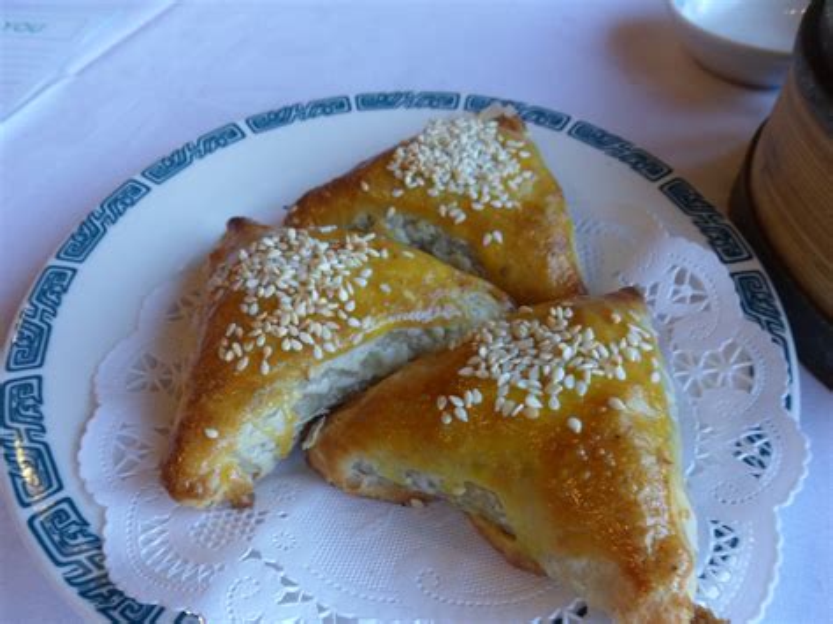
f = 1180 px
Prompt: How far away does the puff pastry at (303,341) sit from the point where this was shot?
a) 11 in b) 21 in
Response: a

